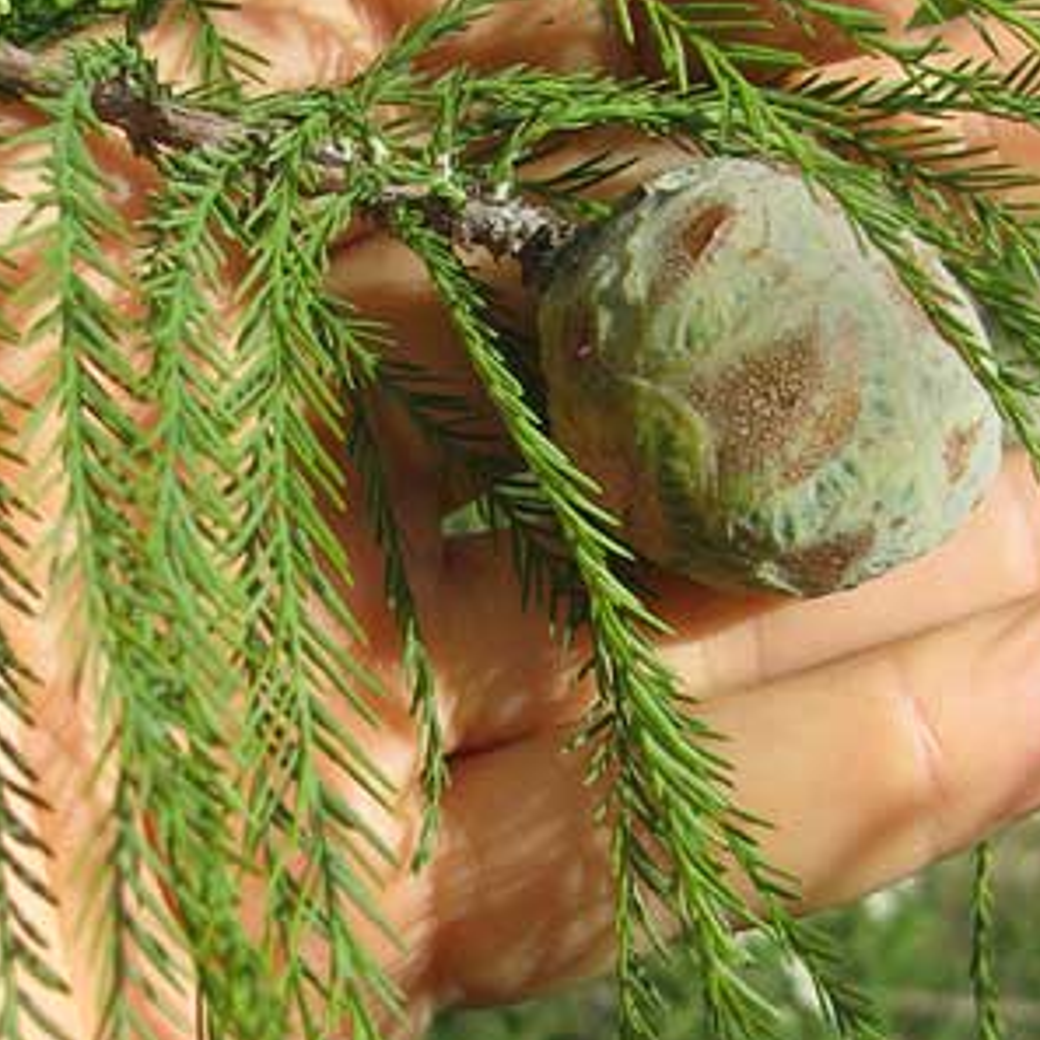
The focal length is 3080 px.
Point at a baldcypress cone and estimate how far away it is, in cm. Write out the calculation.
Pixel: (761, 386)
Edge pixels: (576, 236), (943, 537)
Span in pixels = sqrt((943 - 576)**2 + (537 - 236)**2) = 475 px
Physical span ~ 3.1 cm
Distance from the camera = focal length * physical span / span in pixels = 3080 * 3.1 / 475 = 20.1 cm
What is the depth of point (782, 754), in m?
0.250
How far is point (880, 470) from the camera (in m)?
0.201
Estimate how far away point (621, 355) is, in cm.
20.0
